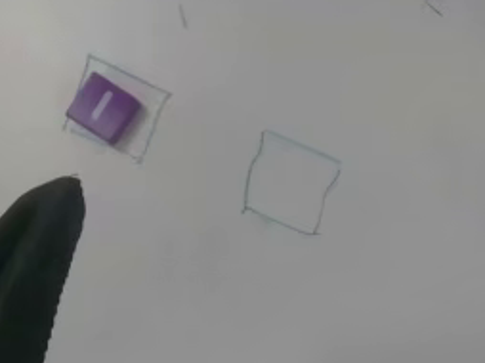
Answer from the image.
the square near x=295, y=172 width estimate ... 0.05 m
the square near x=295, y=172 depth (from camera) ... 0.37 m
